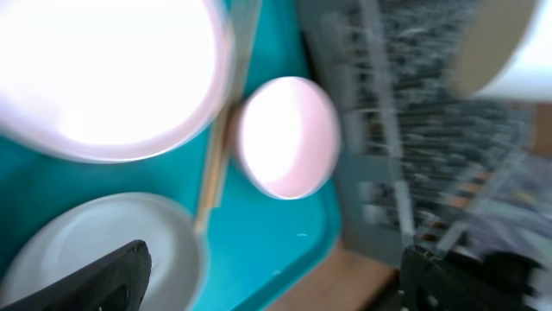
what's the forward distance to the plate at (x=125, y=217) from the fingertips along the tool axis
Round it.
11cm.
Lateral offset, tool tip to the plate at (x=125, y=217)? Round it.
Left 13cm.
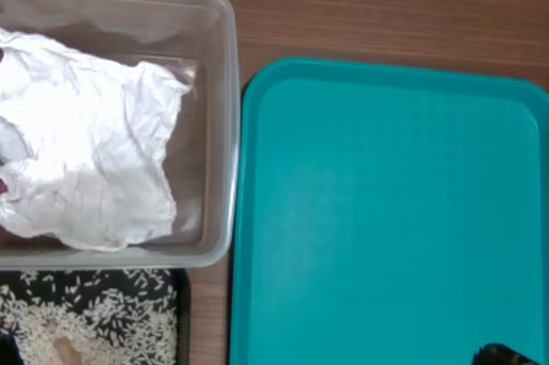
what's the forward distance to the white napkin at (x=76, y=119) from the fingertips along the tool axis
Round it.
29cm.
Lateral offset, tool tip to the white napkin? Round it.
Left 14cm.
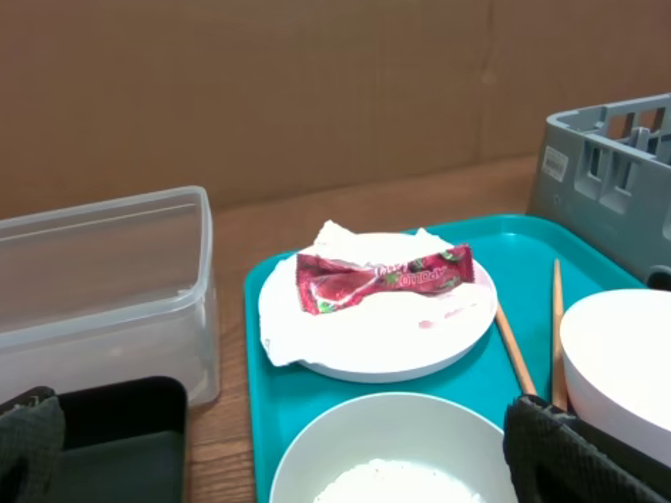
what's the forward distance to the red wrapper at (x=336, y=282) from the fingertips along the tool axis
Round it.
24cm.
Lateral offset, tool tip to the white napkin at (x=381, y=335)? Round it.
Right 7cm.
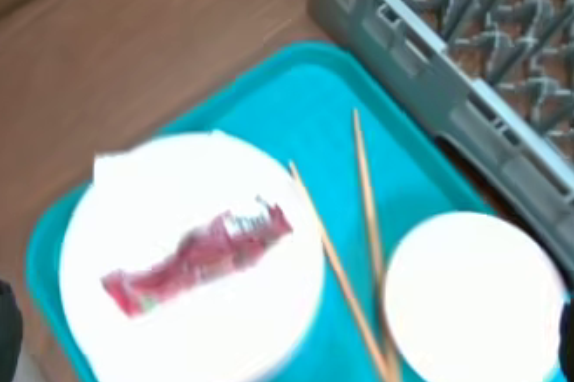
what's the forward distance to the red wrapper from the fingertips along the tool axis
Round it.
25cm.
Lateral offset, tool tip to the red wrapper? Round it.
Left 5cm.
